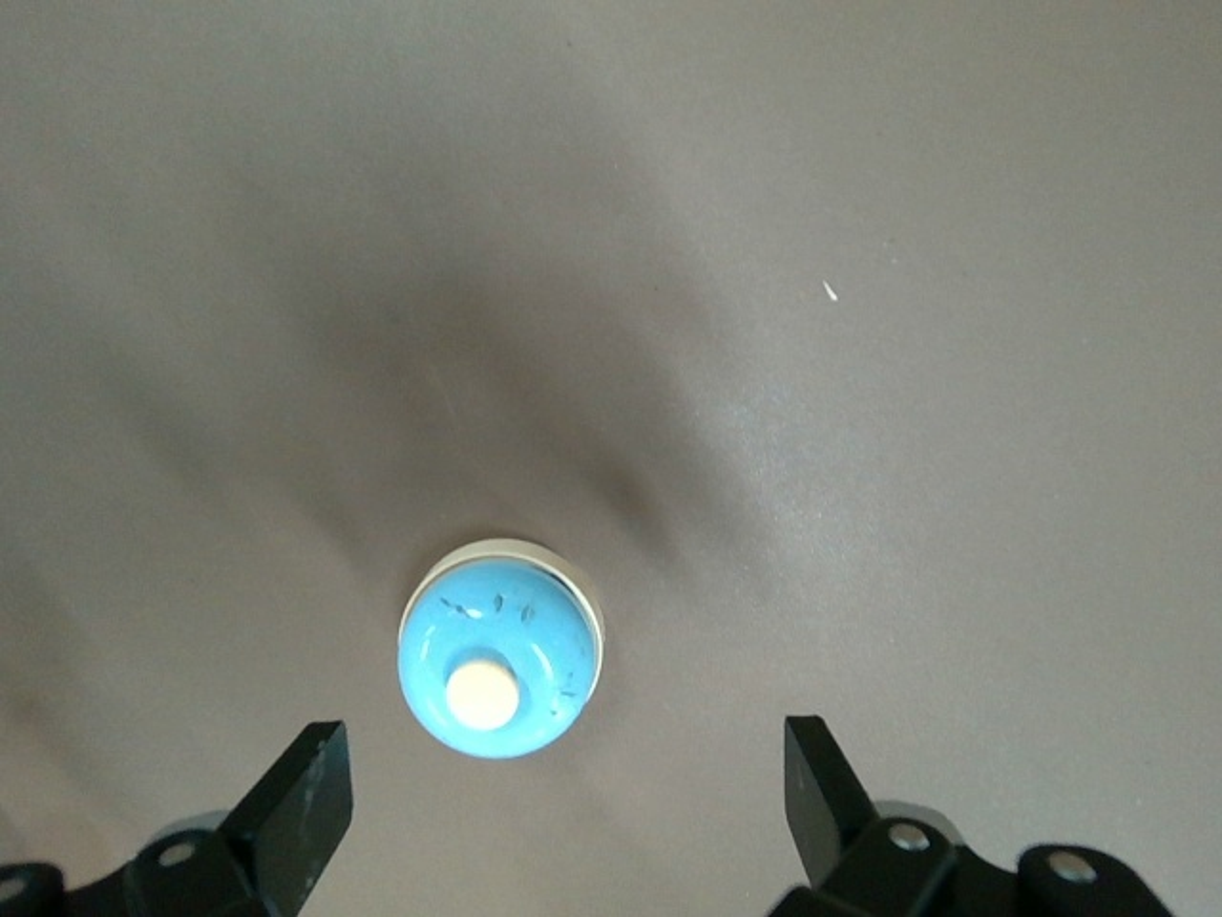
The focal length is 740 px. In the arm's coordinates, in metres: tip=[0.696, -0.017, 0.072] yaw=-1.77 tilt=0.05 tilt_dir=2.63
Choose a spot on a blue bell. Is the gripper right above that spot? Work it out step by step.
Blue bell: pixel (501, 654)
Going straight down, the gripper lands at: (577, 648)
Gap right in the image ≈ -0.020 m
Gap up in the image ≈ 0.003 m
Image right, in the arm's axes = (cos(yaw), sin(yaw)) = (cos(-1.77), sin(-1.77)) = (-0.198, -0.980)
Image up, in the arm's axes = (-sin(yaw), cos(yaw)) = (0.980, -0.198)
Move = gap right × image right + gap up × image up = -0.020 × (-0.198, -0.980) + 0.003 × (0.980, -0.198) = (0.007, 0.019) m
Target = tip + move = (0.696, -0.017) + (0.007, 0.019) = (0.703, 0.002) m
Length of the move = √(0.007² + 0.019²) = 0.02025 m
Lined up (within 0.02 m)? 0.02025 ≥ 0.02, so no
